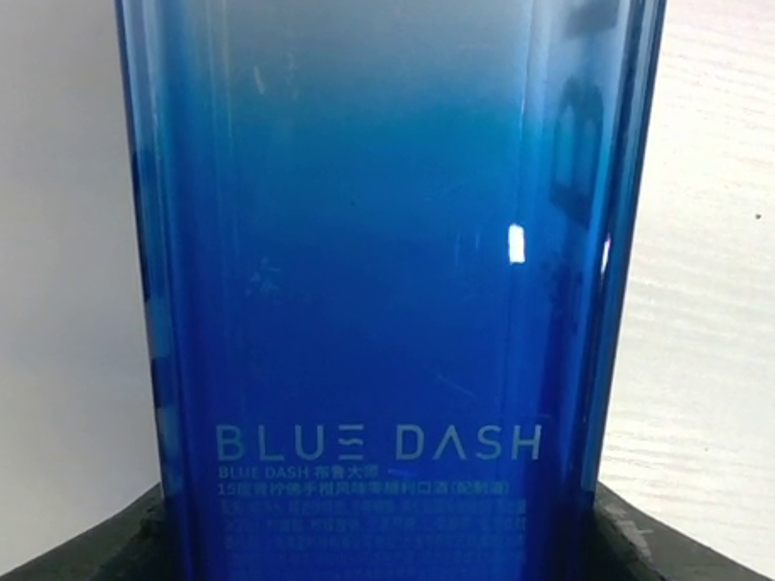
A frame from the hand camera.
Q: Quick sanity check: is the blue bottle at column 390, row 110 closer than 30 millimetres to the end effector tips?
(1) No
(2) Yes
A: 1
